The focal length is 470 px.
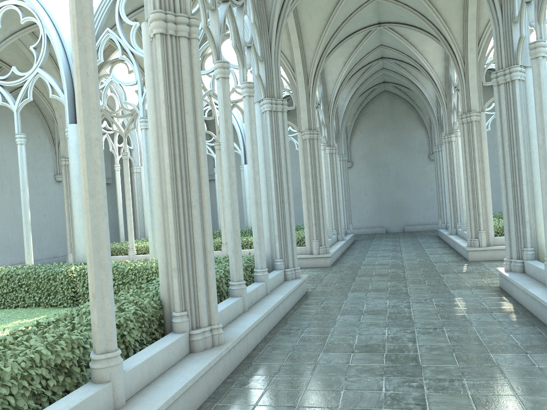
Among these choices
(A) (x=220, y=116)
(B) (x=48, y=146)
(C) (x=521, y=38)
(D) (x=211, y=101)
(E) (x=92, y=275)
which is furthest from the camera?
(B) (x=48, y=146)

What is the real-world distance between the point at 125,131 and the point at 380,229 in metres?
15.4

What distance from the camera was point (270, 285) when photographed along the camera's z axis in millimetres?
8487

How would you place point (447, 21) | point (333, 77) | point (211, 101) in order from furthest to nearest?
point (333, 77) → point (211, 101) → point (447, 21)

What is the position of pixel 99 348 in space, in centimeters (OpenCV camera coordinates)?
(-137, 113, 372)

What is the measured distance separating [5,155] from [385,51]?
15789 mm

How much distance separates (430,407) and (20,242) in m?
19.3

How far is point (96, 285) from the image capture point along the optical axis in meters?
3.73

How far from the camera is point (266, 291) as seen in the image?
26.9 ft

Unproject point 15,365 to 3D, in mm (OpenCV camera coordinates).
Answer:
(-1812, 1126, 3323)

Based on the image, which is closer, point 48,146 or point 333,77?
point 333,77

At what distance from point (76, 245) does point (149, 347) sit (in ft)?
22.8

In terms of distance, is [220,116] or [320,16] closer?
[220,116]

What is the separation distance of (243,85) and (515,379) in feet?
19.5

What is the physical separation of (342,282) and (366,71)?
12376 millimetres

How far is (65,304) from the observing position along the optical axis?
9868mm

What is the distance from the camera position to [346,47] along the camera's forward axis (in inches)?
672

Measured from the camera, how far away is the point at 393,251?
16.8 m

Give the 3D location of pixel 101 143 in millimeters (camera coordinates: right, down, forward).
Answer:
(-1385, -492, 3808)

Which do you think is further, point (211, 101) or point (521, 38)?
point (211, 101)

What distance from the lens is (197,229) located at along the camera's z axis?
5.25 meters

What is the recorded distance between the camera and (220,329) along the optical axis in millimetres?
5329

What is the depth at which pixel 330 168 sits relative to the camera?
18.5 metres
